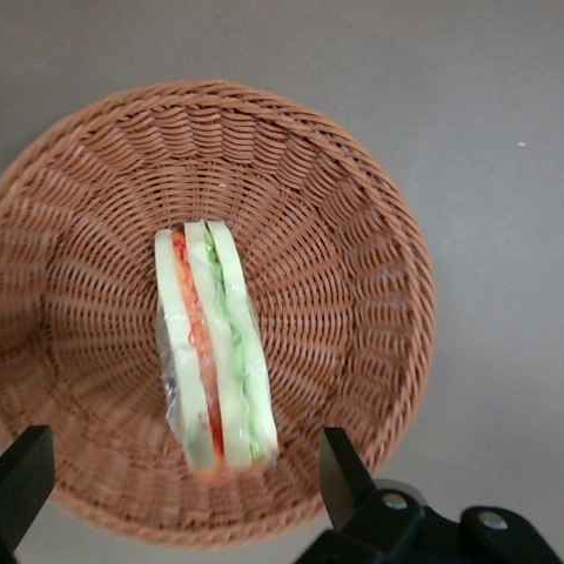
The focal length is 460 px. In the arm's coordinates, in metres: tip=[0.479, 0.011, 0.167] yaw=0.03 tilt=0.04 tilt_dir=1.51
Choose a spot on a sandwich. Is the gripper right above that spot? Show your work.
Sandwich: at (225, 425)
Spot straight below the gripper: (199, 373)
Gap right in the picture ≈ 0.012 m
Gap up in the picture ≈ -0.023 m
Picture right, in the arm's axes = (cos(yaw), sin(yaw)) = (cos(0.03), sin(0.03)) = (1.000, 0.030)
Picture up, in the arm's axes = (-sin(yaw), cos(yaw)) = (-0.030, 1.000)
Move = gap right · picture right + gap up · picture up = 0.012 · (1.000, 0.030) + (-0.023) · (-0.030, 1.000) = (0.013, -0.023) m
Goal = tip + move = (0.479, 0.011) + (0.013, -0.023) = (0.492, -0.012) m
Distance to move = √(0.013² + (-0.023)²) = 0.026 m
Lined up (within 0.02 m)? 0.026 ≥ 0.02, so no
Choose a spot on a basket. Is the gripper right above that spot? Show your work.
Basket: at (58, 282)
Spot straight below the gripper: (199, 373)
Gap right in the picture ≈ -0.101 m
Gap up in the picture ≈ 0.039 m
Picture right, in the arm's axes = (cos(yaw), sin(yaw)) = (cos(0.03), sin(0.03)) = (1.000, 0.030)
Picture up, in the arm's axes = (-sin(yaw), cos(yaw)) = (-0.030, 1.000)
Move = gap right · picture right + gap up · picture up = -0.101 · (1.000, 0.030) + 0.039 · (-0.030, 1.000) = (-0.102, 0.036) m
Goal = tip + move = (0.479, 0.011) + (-0.102, 0.036) = (0.377, 0.047) m
Distance to move = √((-0.102)² + 0.036²) = 0.108 m
Lined up (within 0.02 m)? 0.108 ≥ 0.02, so no
